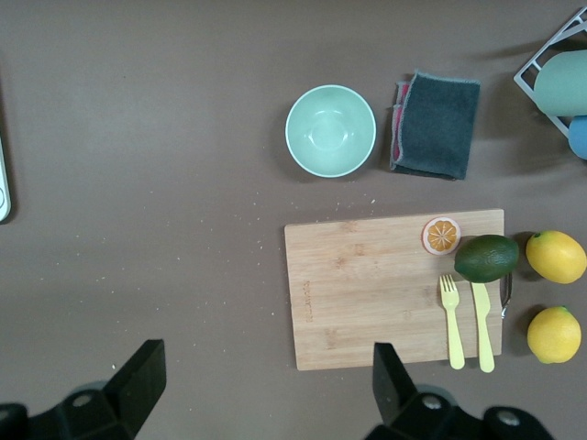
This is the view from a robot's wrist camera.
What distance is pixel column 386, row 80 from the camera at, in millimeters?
roughly 510 mm
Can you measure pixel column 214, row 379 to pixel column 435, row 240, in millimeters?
roughly 423 mm
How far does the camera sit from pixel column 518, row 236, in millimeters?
roughly 546 mm
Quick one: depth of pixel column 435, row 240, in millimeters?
roughly 529 mm
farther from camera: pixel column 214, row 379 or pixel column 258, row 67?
pixel column 214, row 379
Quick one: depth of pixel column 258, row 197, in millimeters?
roughly 540 mm
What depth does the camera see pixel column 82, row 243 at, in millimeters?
roughly 555 mm
